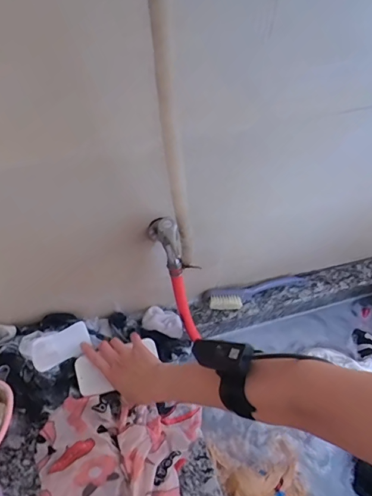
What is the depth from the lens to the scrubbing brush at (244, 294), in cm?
80.6
